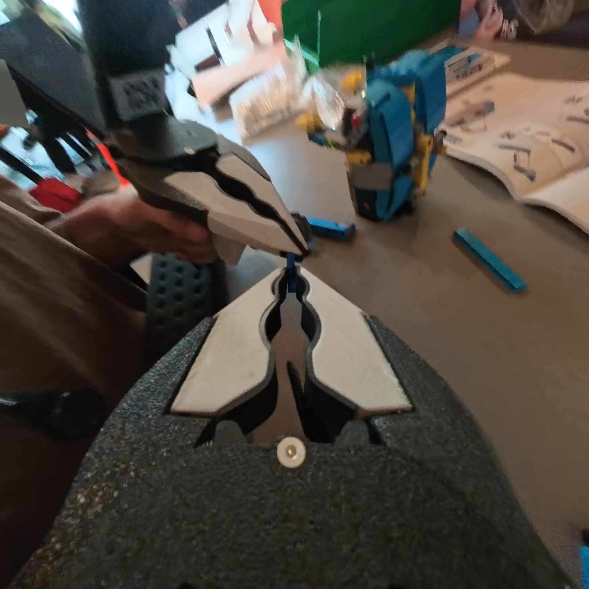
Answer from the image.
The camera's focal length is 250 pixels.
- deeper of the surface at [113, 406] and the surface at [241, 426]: the surface at [113, 406]
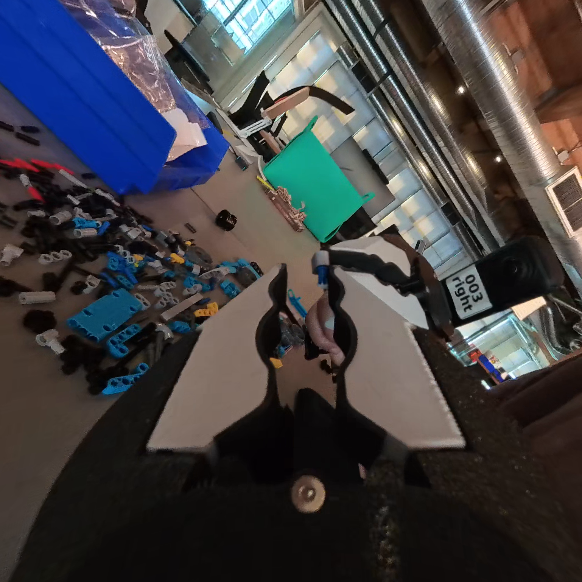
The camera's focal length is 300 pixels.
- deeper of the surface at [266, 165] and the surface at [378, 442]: the surface at [266, 165]
